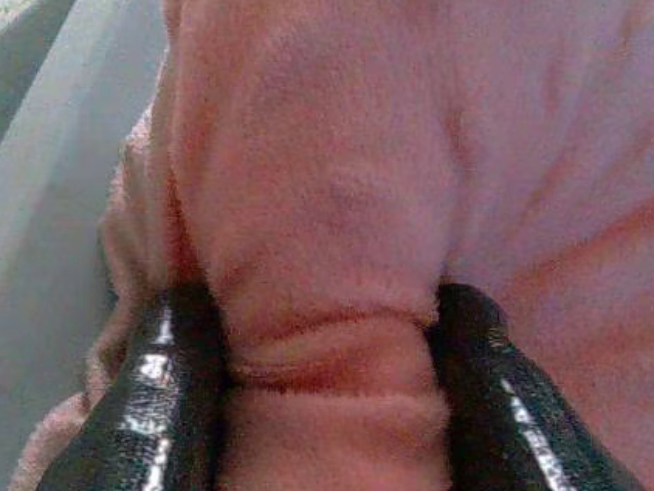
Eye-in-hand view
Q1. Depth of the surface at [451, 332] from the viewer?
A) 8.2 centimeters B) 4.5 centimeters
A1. A

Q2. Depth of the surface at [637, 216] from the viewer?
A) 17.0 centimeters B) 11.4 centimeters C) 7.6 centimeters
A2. B

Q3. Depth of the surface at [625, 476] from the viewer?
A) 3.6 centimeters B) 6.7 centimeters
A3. B

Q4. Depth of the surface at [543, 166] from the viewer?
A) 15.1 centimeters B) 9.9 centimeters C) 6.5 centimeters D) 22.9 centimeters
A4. B

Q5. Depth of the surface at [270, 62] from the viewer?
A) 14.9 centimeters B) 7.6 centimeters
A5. B

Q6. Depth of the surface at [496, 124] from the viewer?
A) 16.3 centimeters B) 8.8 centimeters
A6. B

